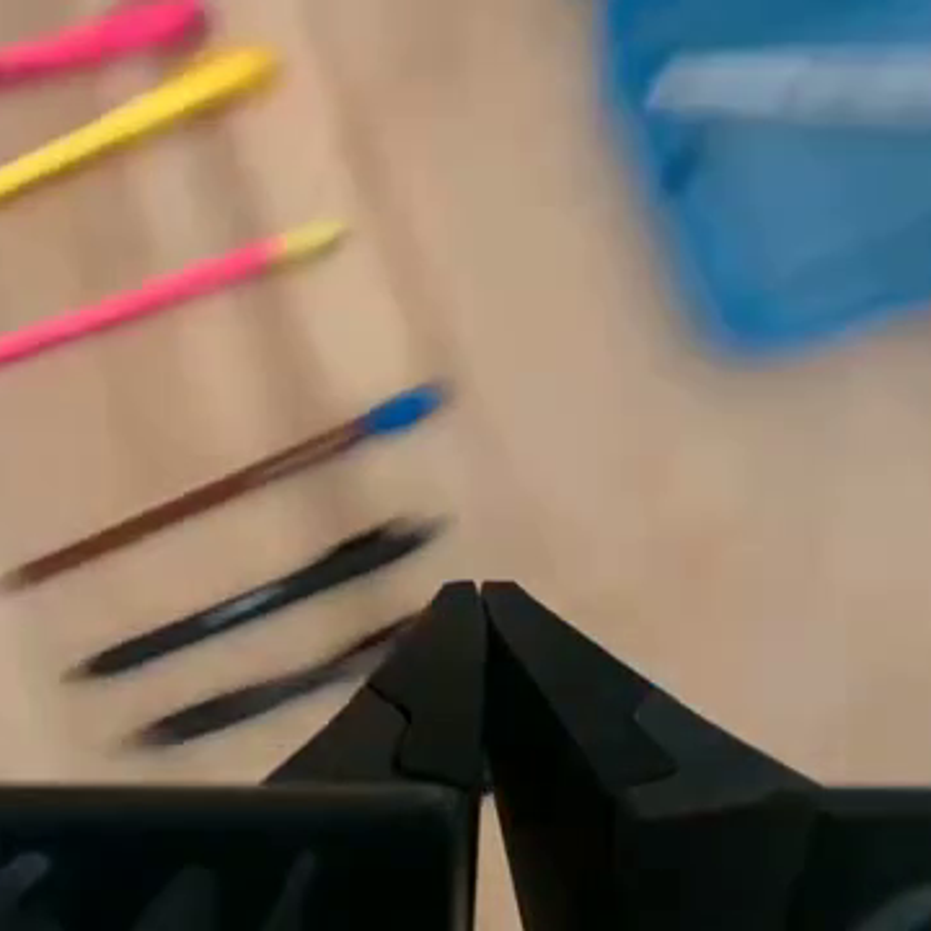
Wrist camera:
1. After a horizontal flip of this photo, the pink pen at <210, 275> would be on which side of the gripper: left or right?
[A] left [B] right
[B]
2. If the black pen at <381, 544> stays put and the pink pen at <210, 275> is nudged sideways toward it, is the pink pen at <210, 275> nudged left or right?
[A] right [B] left
[A]
